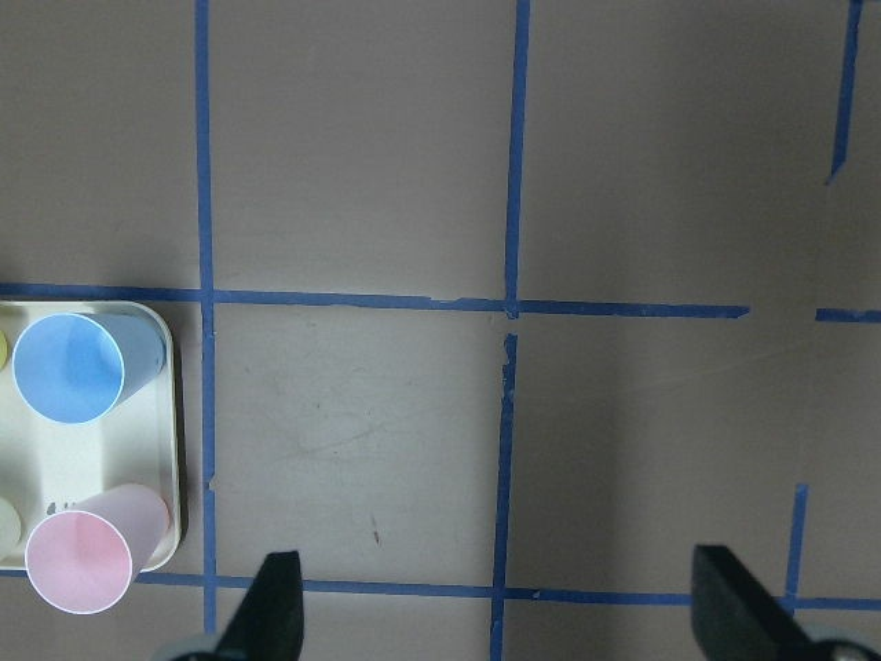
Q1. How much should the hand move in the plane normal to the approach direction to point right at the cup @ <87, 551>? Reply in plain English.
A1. Shift 28.1 centimetres to the left and 14.0 centimetres down.

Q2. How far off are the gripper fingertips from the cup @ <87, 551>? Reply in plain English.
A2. Estimated at 43.3 centimetres.

